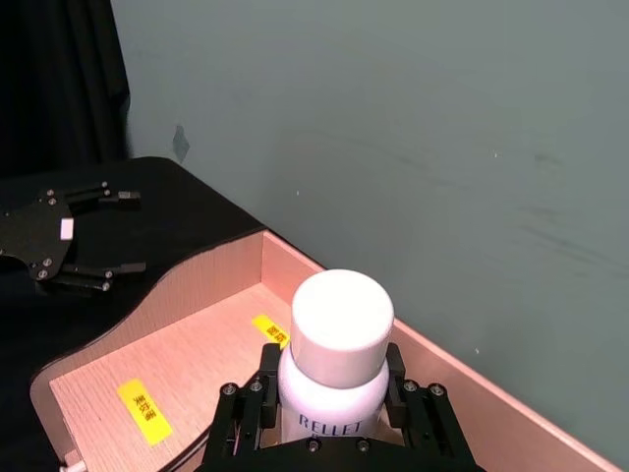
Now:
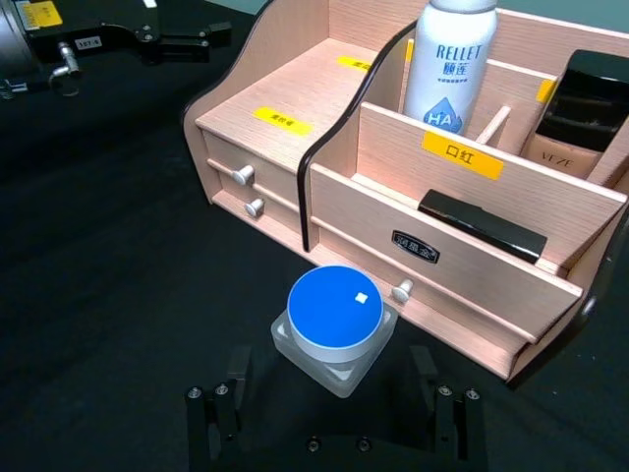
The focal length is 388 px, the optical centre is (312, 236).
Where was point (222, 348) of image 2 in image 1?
out of view
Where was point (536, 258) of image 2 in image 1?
out of view
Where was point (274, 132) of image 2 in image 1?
[124, 428]
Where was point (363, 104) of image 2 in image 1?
hidden
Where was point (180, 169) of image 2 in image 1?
hidden
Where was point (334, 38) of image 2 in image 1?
[266, 285]
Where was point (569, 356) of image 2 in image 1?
out of view
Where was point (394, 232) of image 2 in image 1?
out of view
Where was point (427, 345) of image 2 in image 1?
out of view
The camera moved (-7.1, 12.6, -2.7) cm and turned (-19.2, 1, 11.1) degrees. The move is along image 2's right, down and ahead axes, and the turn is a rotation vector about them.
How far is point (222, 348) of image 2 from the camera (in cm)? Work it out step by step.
Same point in image 1: out of view, so can't triangulate
Depth by eye ≈ 26.1 cm
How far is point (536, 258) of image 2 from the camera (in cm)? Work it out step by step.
Same point in image 1: out of view, so can't triangulate
Depth by eye ≈ 22.2 cm
